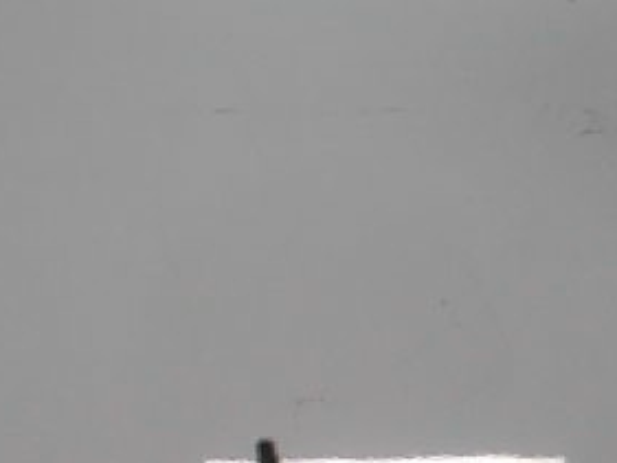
[request] how far away is the point at x=455, y=284 from the camera in this shot
Tell me briefly.
[reply] Depth: 35.3cm.
[request] depth from camera for the point at x=93, y=288
Tell me briefly.
[reply] Around 34.8cm.
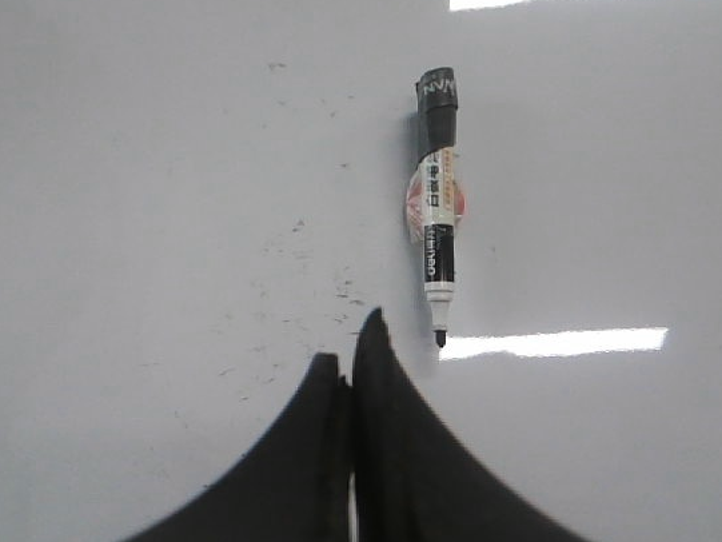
[request] how far away is the point at x=335, y=54 from the camera in this shot
Tell me briefly.
[reply] Depth: 35.6cm.
[request] depth from camera for the point at x=363, y=206
Tell me briefly.
[reply] Around 34.0cm.
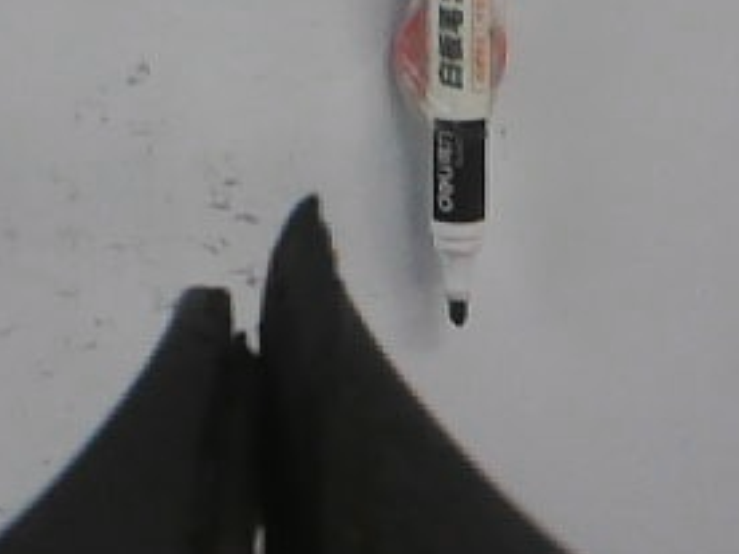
[request] how far away is the point at x=68, y=491 from the camera in this shot
Tell me briefly.
[reply] Depth: 8.8cm.
[request] depth from camera for the point at x=713, y=290
Tell me briefly.
[reply] Around 37.3cm.
